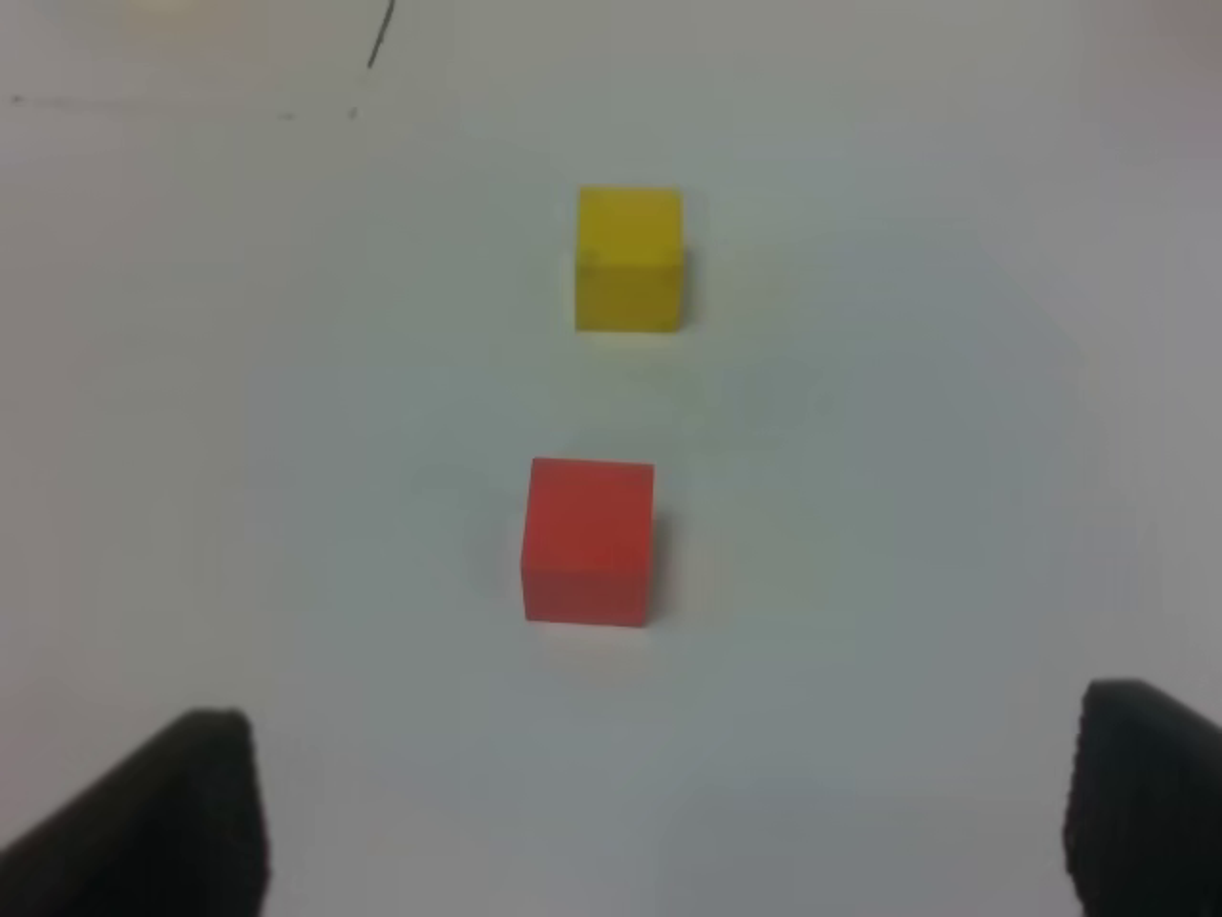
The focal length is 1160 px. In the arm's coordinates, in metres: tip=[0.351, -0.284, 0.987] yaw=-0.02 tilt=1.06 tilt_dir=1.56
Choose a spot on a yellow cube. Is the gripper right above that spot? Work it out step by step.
Yellow cube: pixel (629, 258)
Spot straight below the gripper: below the picture
Gap right in the picture ≈ 0.010 m
Gap up in the picture ≈ 0.272 m
Picture right, in the arm's axes = (cos(yaw), sin(yaw)) = (cos(-0.02), sin(-0.02)) = (1.000, -0.020)
Picture up, in the arm's axes = (-sin(yaw), cos(yaw)) = (0.020, 1.000)
Move = gap right × picture right + gap up × picture up = 0.010 × (1.000, -0.020) + 0.272 × (0.020, 1.000) = (0.015, 0.272) m
Goal = tip + move = (0.351, -0.284) + (0.015, 0.272) = (0.366, -0.012) m
Distance to move = √(0.015² + 0.272²) = 0.272 m
Lined up (within 0.02 m)? 0.272 ≥ 0.02, so no
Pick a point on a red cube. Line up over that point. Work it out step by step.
Red cube: pixel (590, 541)
Spot straight below the gripper: below the picture
Gap right in the picture ≈ -0.006 m
Gap up in the picture ≈ 0.153 m
Picture right, in the arm's axes = (cos(yaw), sin(yaw)) = (cos(-0.02), sin(-0.02)) = (1.000, -0.020)
Picture up, in the arm's axes = (-sin(yaw), cos(yaw)) = (0.020, 1.000)
Move = gap right × picture right + gap up × picture up = -0.006 × (1.000, -0.020) + 0.153 × (0.020, 1.000) = (-0.003, 0.153) m
Goal = tip + move = (0.351, -0.284) + (-0.003, 0.153) = (0.348, -0.131) m
Distance to move = √((-0.003)² + 0.153²) = 0.153 m
Lined up before the move (within 0.02 m)? 0.153 ≥ 0.02, so no
